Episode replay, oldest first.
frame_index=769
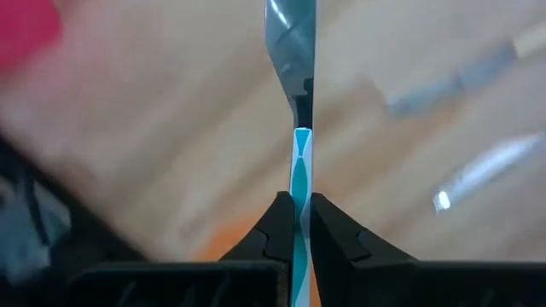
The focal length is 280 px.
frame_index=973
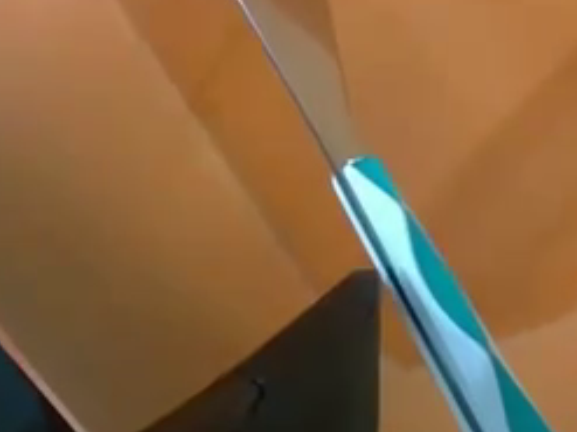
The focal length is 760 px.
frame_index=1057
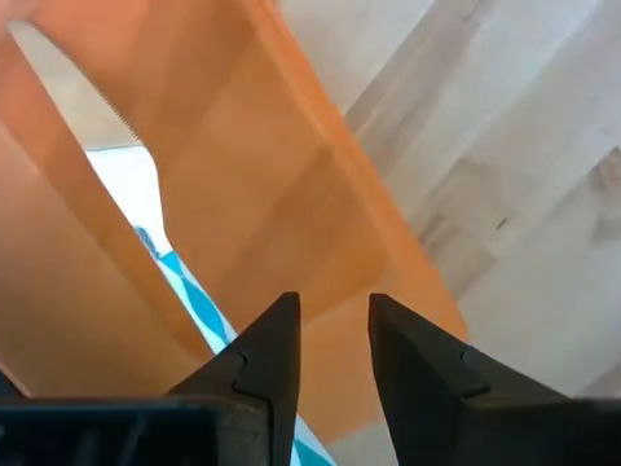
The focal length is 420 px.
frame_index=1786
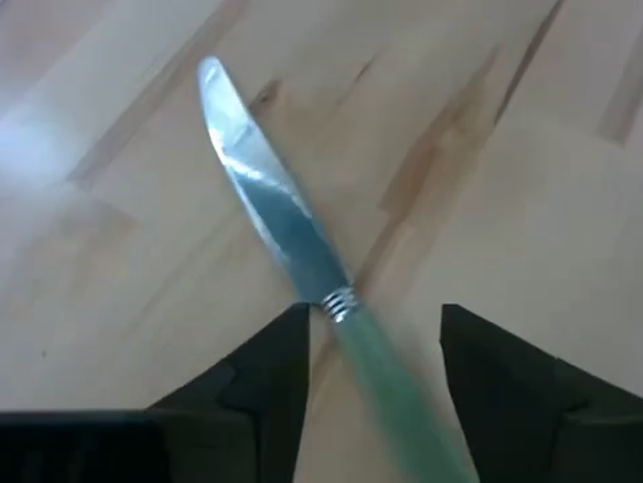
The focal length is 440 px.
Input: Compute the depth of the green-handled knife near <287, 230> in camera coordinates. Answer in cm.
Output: 14.9 centimetres
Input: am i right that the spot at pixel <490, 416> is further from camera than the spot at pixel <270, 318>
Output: no
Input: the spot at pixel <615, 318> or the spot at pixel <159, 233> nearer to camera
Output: the spot at pixel <615, 318>
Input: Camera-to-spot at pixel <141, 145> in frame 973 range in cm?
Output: 17.6 centimetres
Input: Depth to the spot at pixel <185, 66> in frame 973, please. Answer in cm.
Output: 17.0 centimetres
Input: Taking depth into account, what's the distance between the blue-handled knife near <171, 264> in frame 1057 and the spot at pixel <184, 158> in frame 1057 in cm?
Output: 5.6 centimetres
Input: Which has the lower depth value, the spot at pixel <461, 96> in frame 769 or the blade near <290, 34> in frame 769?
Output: the blade near <290, 34> in frame 769
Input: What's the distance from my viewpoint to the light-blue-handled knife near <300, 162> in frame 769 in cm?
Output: 9.6 centimetres
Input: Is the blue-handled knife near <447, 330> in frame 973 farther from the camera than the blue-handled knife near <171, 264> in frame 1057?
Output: no
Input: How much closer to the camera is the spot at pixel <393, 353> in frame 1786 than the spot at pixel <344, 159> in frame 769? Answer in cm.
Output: 12.6 centimetres
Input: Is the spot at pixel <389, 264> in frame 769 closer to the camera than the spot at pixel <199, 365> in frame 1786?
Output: yes
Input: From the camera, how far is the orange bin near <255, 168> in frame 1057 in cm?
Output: 17.5 centimetres
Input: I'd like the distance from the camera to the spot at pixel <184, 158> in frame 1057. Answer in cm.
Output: 17.4 centimetres
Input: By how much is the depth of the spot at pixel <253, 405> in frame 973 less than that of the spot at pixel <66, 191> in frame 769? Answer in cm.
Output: 19.8 centimetres
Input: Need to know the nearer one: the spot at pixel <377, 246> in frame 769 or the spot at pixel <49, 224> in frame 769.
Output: the spot at pixel <377, 246> in frame 769
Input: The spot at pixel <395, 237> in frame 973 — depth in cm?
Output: 10.9 centimetres
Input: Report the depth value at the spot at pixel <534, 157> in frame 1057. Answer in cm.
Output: 17.4 centimetres
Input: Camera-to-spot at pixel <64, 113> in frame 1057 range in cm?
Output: 15.6 centimetres
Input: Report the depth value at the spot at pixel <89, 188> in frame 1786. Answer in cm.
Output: 16.4 centimetres
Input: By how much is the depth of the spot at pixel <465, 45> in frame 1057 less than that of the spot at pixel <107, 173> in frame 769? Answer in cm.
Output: 10.4 centimetres
